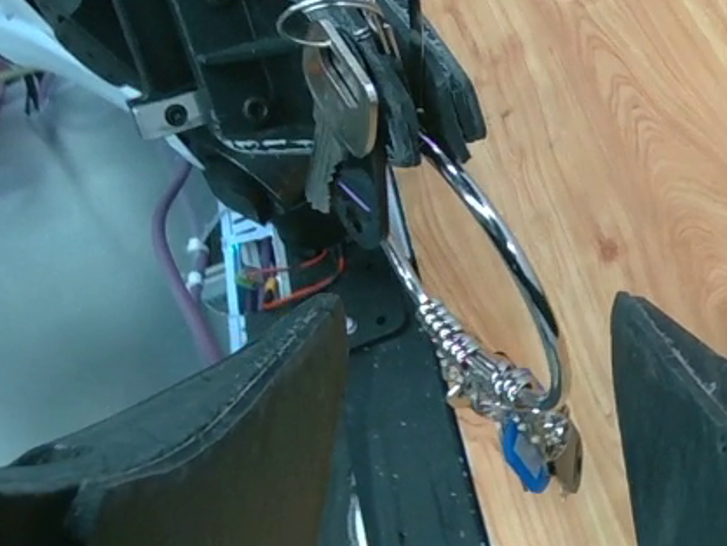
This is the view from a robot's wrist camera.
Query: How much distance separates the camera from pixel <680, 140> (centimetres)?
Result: I'd say 44.5 centimetres.
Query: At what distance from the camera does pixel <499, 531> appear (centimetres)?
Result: 38.9 centimetres, roughly.
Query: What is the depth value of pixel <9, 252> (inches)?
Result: Estimated at 25.0 inches.
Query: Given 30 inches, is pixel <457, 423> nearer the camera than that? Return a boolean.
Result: true
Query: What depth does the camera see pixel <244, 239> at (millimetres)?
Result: Maybe 547 millimetres.
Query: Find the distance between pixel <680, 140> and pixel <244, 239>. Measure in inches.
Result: It comes to 12.0 inches.
